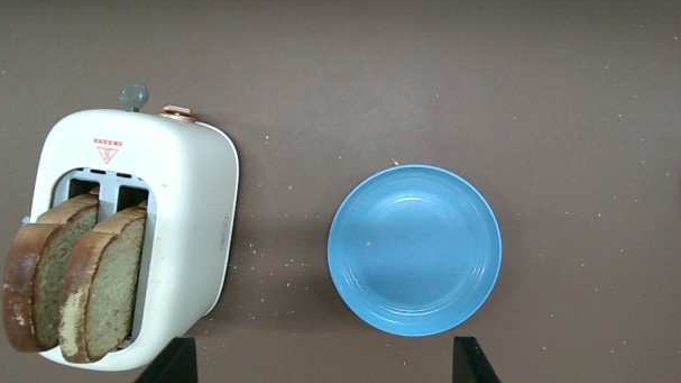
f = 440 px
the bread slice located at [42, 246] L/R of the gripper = Left
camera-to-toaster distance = 35.6 cm
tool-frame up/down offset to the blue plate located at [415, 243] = 4.1 cm down
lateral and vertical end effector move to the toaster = 14.4 cm to the left, 6.3 cm up
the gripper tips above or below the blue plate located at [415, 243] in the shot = Below
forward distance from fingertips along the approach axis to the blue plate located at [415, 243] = 34.8 cm
